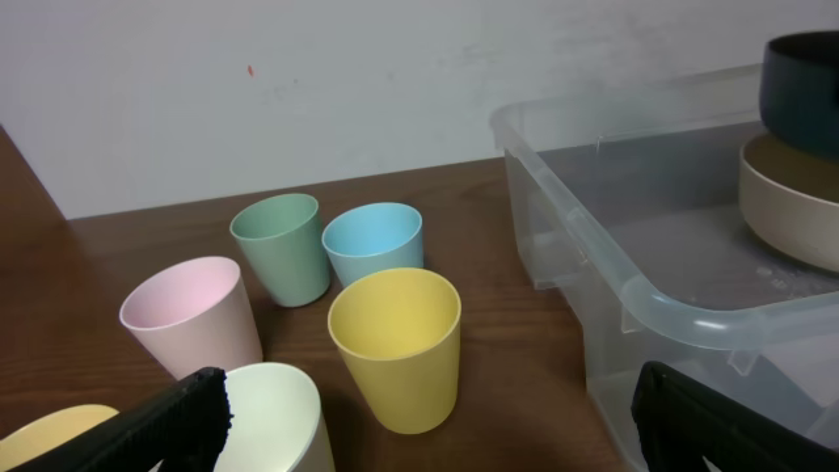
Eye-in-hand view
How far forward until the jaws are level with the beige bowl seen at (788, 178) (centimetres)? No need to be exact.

23 centimetres

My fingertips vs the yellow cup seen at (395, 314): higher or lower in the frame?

lower

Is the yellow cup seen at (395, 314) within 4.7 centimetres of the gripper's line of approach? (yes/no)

no

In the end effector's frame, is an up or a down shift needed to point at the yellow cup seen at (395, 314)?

down

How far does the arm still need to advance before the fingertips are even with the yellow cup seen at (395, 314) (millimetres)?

162 millimetres

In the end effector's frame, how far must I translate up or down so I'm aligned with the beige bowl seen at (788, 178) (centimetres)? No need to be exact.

down 3 centimetres

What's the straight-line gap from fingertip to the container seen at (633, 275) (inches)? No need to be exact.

4 inches

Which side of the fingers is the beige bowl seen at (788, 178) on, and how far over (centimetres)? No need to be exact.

right 27 centimetres

